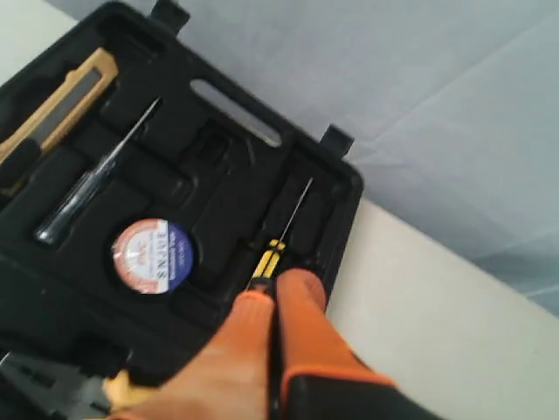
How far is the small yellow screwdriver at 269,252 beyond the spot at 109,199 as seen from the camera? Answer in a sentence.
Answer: It's 5.5 centimetres deeper.
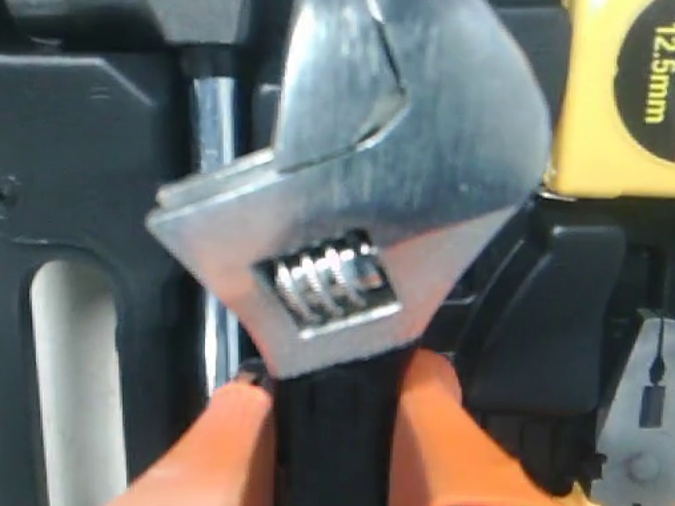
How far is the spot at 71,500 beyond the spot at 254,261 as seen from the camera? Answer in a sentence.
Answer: It's 10.1 centimetres deeper.
